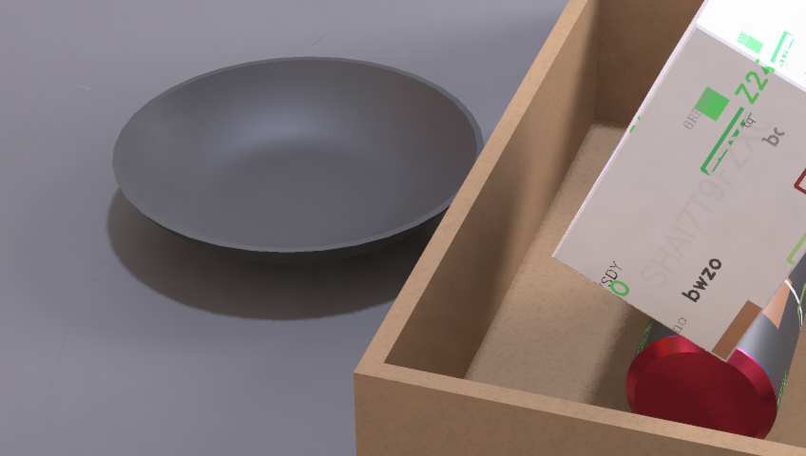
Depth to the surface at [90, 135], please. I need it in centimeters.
87.4 cm
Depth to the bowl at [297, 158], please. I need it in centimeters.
84.8 cm
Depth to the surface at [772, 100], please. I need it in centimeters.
57.3 cm
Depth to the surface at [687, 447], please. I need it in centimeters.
57.9 cm
